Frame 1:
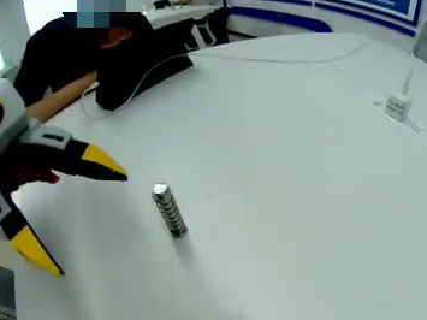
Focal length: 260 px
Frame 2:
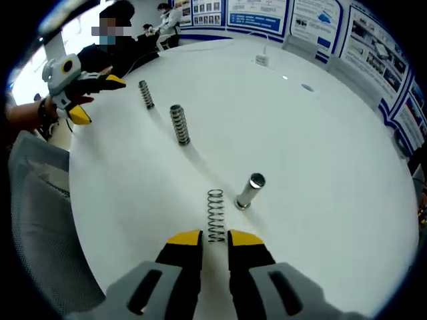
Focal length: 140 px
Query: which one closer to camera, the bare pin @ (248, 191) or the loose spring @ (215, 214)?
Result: the bare pin
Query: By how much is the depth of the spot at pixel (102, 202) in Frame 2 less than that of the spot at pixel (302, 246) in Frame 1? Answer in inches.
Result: 2.4 in
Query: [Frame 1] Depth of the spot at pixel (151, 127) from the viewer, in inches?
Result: 14.8 in
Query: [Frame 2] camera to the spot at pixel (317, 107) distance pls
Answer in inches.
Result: 9.6 in
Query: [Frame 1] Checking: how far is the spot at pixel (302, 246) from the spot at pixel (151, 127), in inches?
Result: 10.9 in
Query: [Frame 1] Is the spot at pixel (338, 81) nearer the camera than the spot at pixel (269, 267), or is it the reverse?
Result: the spot at pixel (269, 267)
